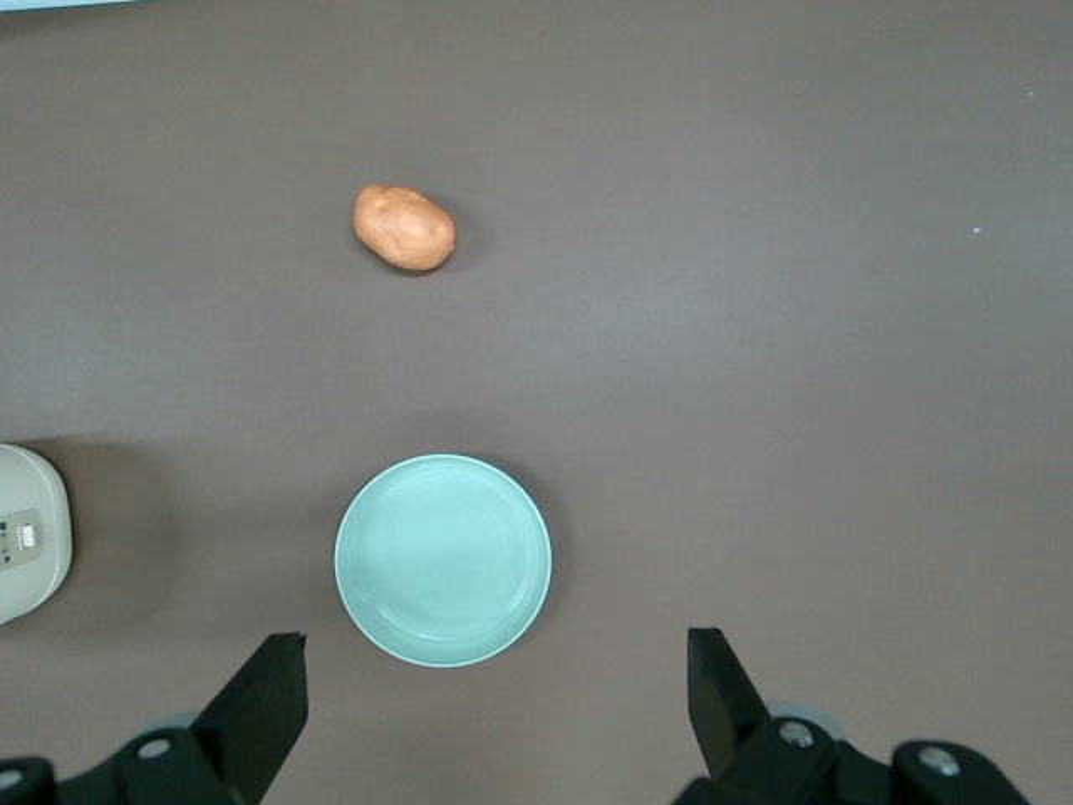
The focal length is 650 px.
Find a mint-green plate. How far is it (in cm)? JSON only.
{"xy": [443, 559], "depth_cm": 61.2}
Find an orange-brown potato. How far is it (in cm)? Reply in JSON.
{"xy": [406, 227], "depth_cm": 55.2}
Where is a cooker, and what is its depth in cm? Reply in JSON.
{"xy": [25, 532], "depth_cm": 53.7}
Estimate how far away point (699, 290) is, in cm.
61.6
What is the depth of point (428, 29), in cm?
60.1
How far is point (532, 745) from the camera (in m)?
0.627
